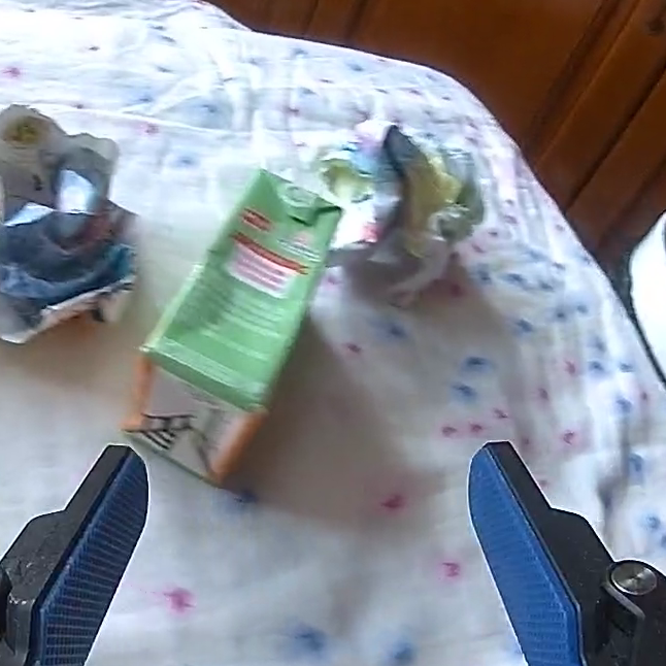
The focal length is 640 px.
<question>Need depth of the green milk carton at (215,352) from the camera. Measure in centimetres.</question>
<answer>15.2 cm.</answer>
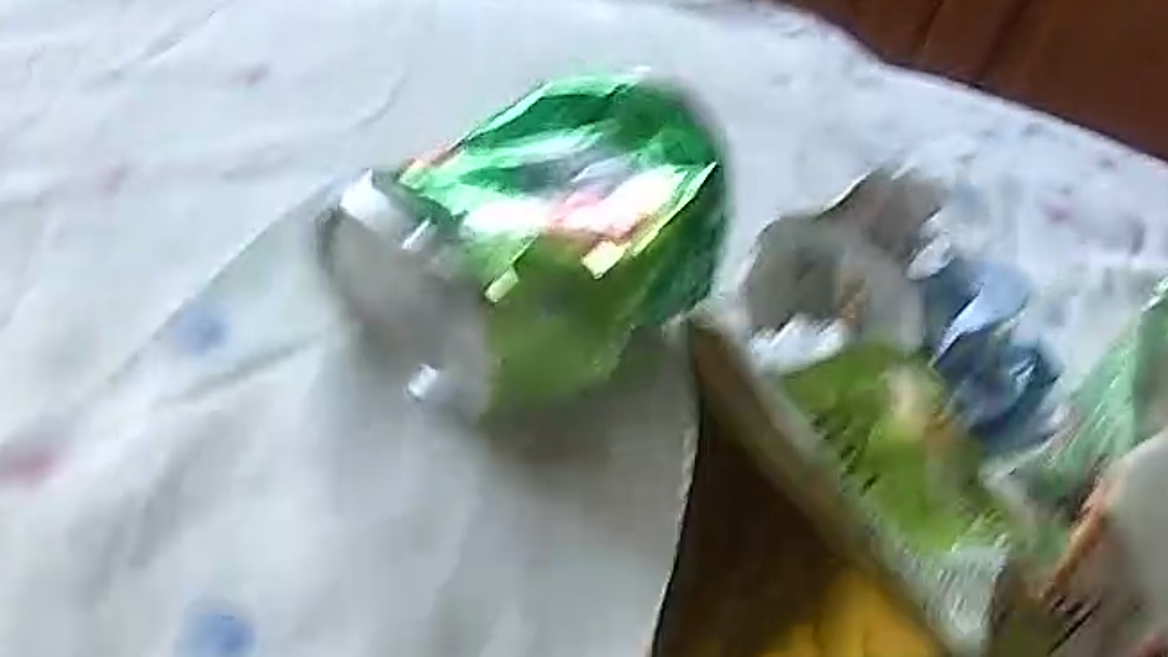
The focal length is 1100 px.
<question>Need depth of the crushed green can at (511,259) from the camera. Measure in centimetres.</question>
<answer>20.1 cm.</answer>
